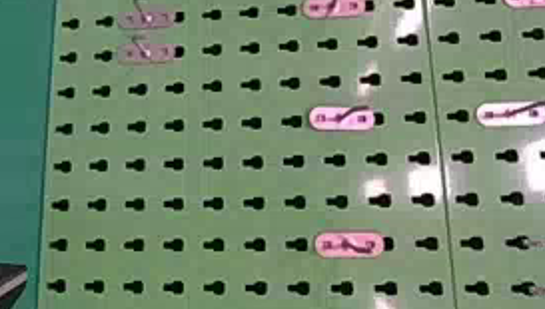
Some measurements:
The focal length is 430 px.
### Is pixel column 284, row 166 out past 290 millimetres from the camera? Yes or no?
yes

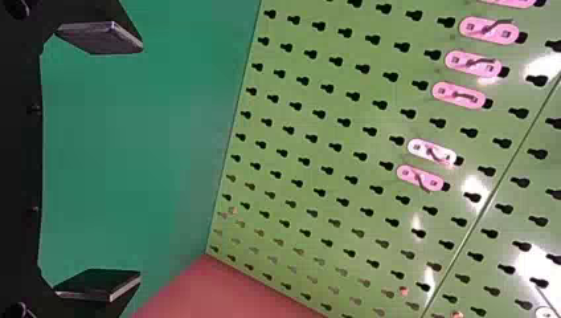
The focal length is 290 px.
### Is pixel column 441, row 208 out past 300 millimetres from the camera? Yes or no?
yes

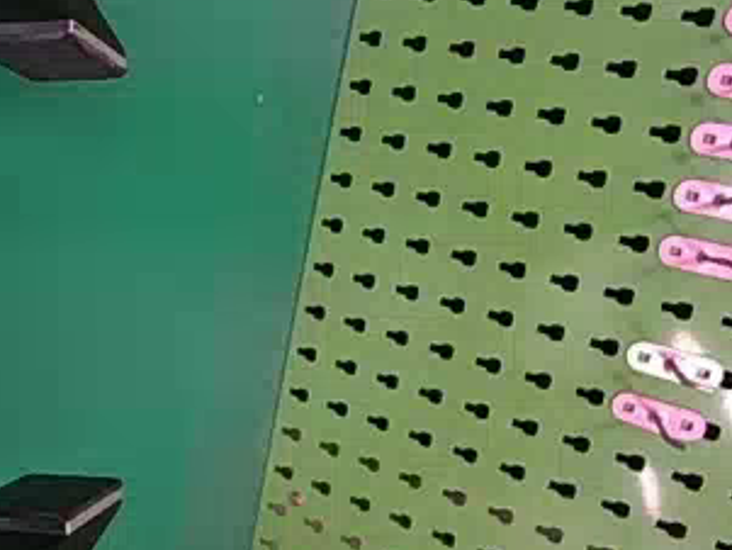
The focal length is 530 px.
### Is pixel column 621, row 137 out past 1000 millimetres from the camera? Yes or no?
no

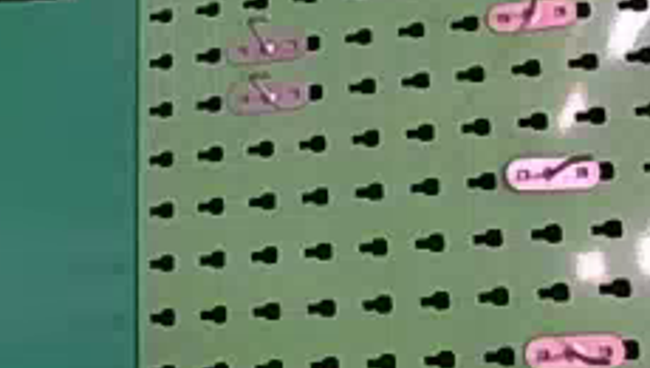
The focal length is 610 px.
### Is pixel column 255, row 213 out past 1000 millimetres from the camera? Yes or no?
no

